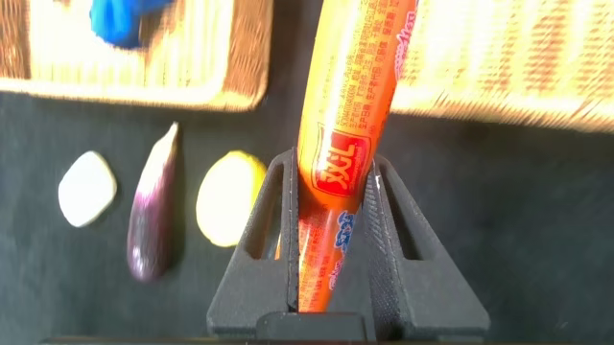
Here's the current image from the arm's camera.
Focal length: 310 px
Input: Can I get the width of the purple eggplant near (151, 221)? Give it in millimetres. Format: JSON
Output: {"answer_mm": 37}
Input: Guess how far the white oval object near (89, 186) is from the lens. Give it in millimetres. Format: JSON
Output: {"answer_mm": 383}
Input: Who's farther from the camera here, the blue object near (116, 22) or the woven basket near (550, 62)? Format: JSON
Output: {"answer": "blue object"}
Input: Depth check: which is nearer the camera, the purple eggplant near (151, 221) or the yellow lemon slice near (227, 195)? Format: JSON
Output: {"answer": "yellow lemon slice"}
